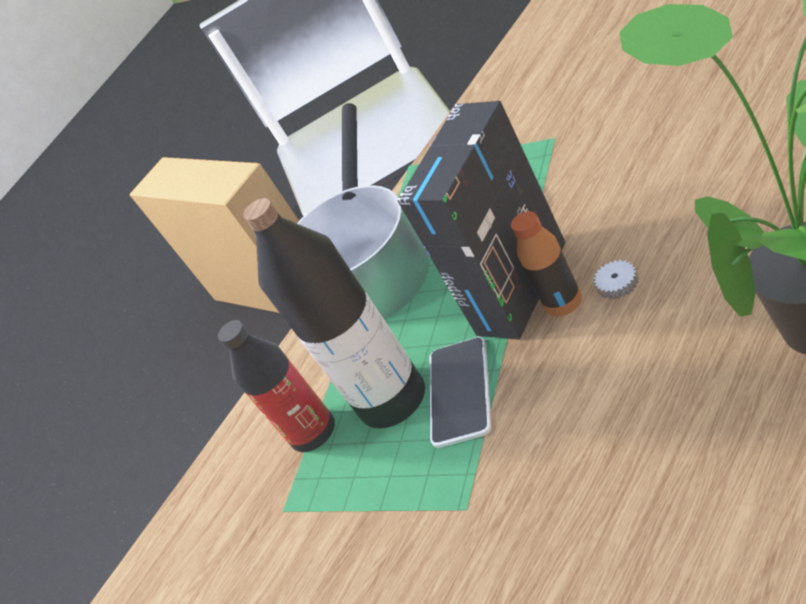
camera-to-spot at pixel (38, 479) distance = 3.0 metres.
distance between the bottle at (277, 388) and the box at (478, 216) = 0.3 metres.
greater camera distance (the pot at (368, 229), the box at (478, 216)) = The pot.
